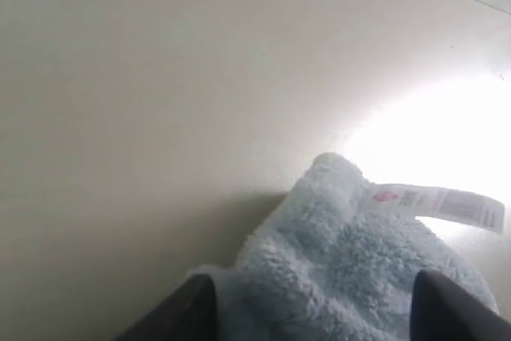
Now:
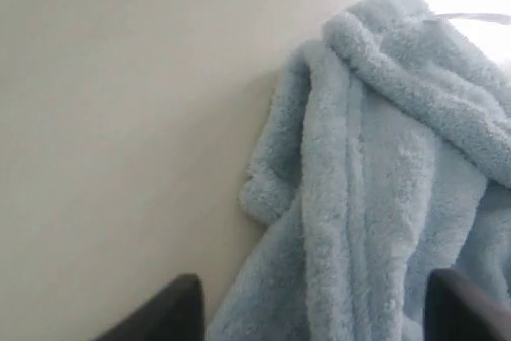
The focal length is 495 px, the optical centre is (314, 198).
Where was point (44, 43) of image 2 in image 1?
out of view
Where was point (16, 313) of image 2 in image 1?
out of view
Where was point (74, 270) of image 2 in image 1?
out of view
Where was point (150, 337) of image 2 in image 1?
on the gripper
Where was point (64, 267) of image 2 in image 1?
out of view
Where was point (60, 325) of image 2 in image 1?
out of view
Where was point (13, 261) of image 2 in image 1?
out of view
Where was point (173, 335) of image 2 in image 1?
on the gripper
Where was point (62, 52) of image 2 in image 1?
out of view
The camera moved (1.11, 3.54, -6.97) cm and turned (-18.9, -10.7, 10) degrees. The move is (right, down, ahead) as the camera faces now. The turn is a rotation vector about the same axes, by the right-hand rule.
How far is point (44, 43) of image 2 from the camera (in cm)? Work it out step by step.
Match in image 1: out of view, so can't triangulate
Estimated depth ≈ 16.9 cm
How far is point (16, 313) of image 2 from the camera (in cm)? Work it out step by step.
Match in image 1: out of view, so can't triangulate
Estimated depth ≈ 14.3 cm
